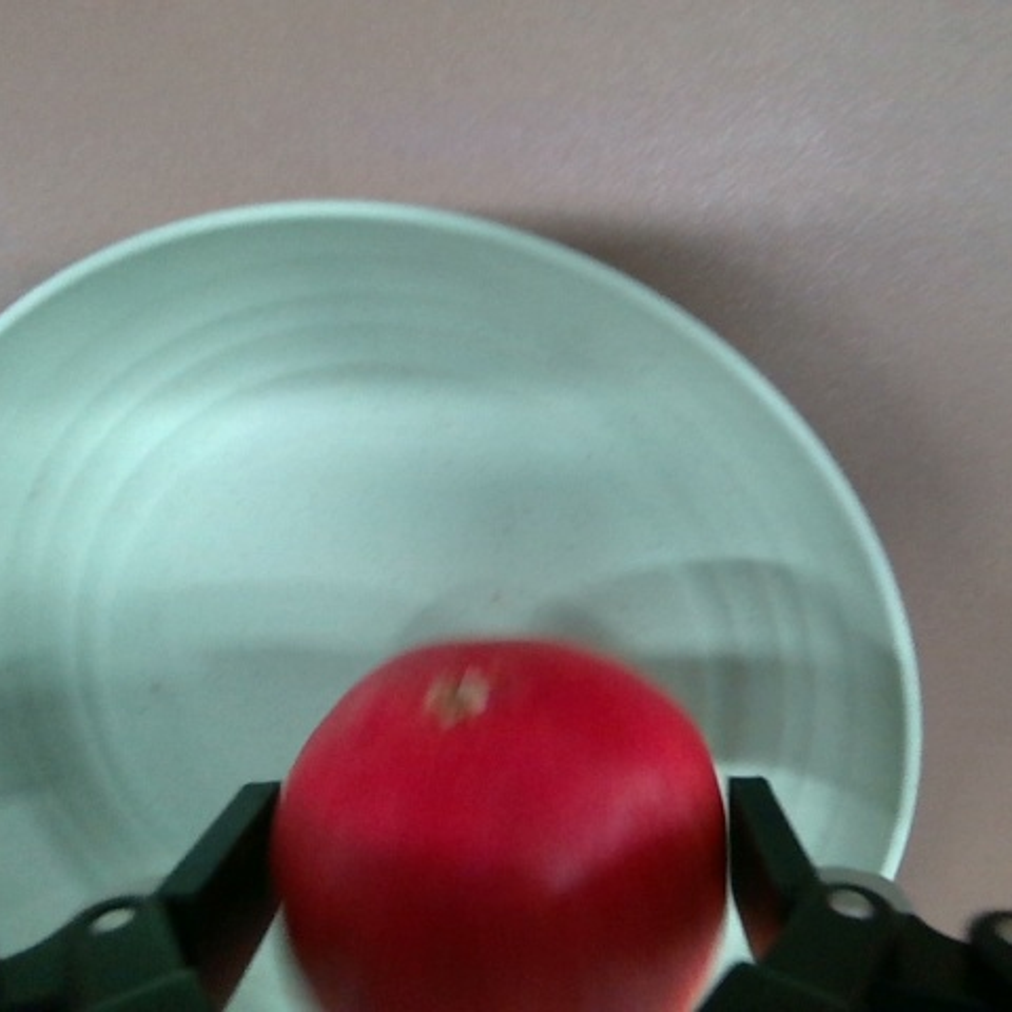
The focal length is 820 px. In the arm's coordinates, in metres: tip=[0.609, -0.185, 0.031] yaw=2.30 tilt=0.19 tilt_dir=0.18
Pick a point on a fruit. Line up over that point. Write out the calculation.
Fruit: at (498, 842)
Going straight down, the gripper lands at: (526, 730)
Gap right in the picture ≈ 0.008 m, after correcting for the viewing angle (in raw pixels, the point is left of the landing spot)
Gap up in the picture ≈ 0.034 m, after correcting for the viewing angle (in raw pixels, the point is below the landing spot)
Picture right, in the arm's axes = (cos(yaw), sin(yaw)) = (cos(2.30), sin(2.30)) = (-0.666, 0.746)
Picture up, in the arm's axes = (-sin(yaw), cos(yaw)) = (-0.746, -0.666)
Move = gap right · picture right + gap up · picture up = 0.008 · (-0.666, 0.746) + 0.034 · (-0.746, -0.666) = (-0.031, -0.017) m
Target = tip + move = (0.609, -0.185) + (-0.031, -0.017) = (0.578, -0.202) m
Length of the move = √((-0.031)² + (-0.017)²) = 0.035 m
Lined up before moving (within 0.02 m)? 0.035 ≥ 0.02, so no
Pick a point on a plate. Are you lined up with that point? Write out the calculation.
Plate: at (283, 443)
Going straight down, the gripper lands at: (526, 730)
Gap right in the picture ≈ -0.051 m
Gap up in the picture ≈ 0.069 m
Picture right, in the arm's axes = (cos(yaw), sin(yaw)) = (cos(2.30), sin(2.30)) = (-0.666, 0.746)
Picture up, in the arm's axes = (-sin(yaw), cos(yaw)) = (-0.746, -0.666)
Move = gap right · picture right + gap up · picture up = -0.051 · (-0.666, 0.746) + 0.069 · (-0.746, -0.666) = (-0.018, -0.084) m
Target = tip + move = (0.609, -0.185) + (-0.018, -0.084) = (0.591, -0.269) m
Length of the move = √((-0.018)² + (-0.084)²) = 0.086 m
Lined up (within 0.02 m)? 0.086 ≥ 0.02, so no
